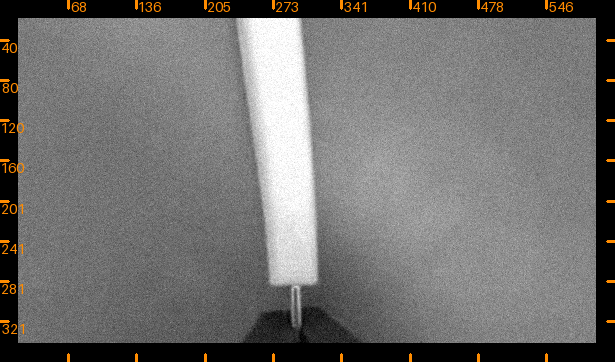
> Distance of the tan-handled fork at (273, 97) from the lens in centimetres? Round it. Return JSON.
{"result_cm": 10}
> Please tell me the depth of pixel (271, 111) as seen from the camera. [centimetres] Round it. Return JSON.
{"result_cm": 10}
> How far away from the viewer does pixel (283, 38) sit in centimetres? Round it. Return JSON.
{"result_cm": 11}
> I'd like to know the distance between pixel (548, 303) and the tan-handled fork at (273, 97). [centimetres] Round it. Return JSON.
{"result_cm": 6}
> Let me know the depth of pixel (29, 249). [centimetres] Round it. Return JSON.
{"result_cm": 11}
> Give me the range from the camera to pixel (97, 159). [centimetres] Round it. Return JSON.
{"result_cm": 11}
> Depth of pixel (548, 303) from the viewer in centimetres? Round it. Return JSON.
{"result_cm": 11}
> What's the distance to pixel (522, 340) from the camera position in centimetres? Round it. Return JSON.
{"result_cm": 11}
